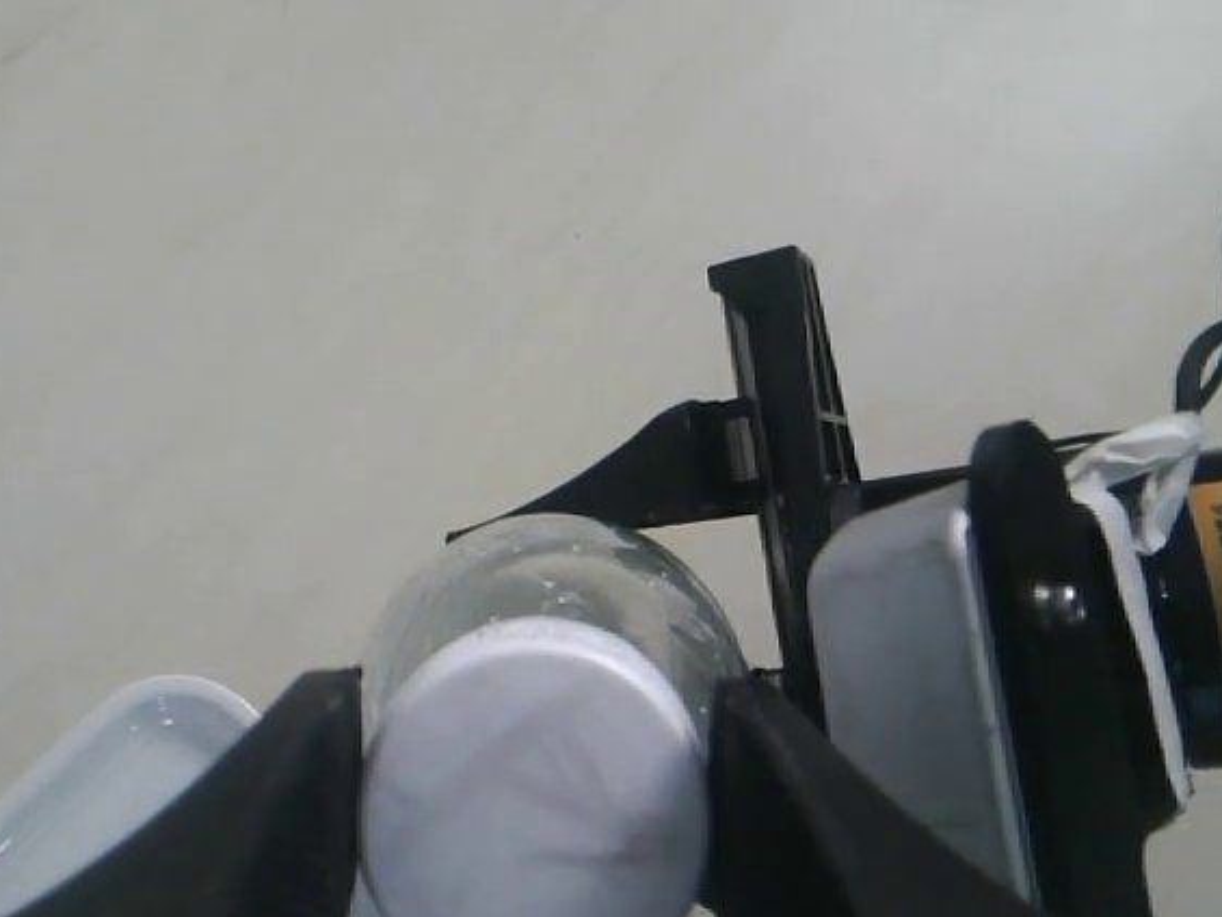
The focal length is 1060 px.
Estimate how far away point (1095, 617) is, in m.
0.14
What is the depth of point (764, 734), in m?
0.10
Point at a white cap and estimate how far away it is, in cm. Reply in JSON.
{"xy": [535, 809], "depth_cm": 9.9}
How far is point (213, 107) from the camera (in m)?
0.39
